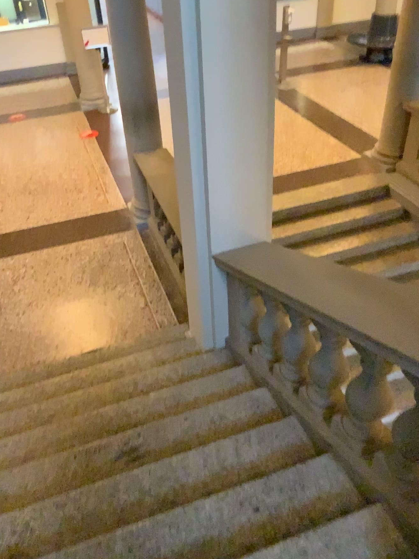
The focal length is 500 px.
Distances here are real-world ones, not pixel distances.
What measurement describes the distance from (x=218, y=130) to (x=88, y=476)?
185 cm

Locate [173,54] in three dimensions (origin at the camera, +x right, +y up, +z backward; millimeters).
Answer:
(-173, 1090, -2423)

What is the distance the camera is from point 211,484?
2.27 meters

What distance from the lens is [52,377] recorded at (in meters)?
3.78

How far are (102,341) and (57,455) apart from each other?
1675mm

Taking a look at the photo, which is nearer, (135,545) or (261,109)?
(135,545)

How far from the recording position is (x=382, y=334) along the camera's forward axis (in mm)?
1573

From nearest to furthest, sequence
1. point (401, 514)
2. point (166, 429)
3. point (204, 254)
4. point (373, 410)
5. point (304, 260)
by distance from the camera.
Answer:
point (401, 514) < point (373, 410) < point (304, 260) < point (166, 429) < point (204, 254)

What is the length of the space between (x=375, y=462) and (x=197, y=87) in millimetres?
1886

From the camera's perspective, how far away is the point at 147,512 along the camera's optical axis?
7.02ft

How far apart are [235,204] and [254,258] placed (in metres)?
0.39

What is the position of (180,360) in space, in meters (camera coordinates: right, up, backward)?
(-0.21, -0.59, -3.65)

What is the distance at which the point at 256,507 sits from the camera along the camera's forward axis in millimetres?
2014

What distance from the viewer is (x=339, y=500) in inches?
79.1

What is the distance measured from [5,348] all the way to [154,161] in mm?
2208

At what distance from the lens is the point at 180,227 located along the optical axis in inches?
137

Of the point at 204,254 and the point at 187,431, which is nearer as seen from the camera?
the point at 187,431

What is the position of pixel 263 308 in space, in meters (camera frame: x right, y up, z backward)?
(0.33, -0.17, -3.02)

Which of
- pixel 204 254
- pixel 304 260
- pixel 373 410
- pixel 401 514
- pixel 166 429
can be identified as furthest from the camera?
pixel 204 254

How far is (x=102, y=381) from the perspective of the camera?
354cm

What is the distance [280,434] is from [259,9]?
2.04 meters

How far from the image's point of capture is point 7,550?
2061 mm
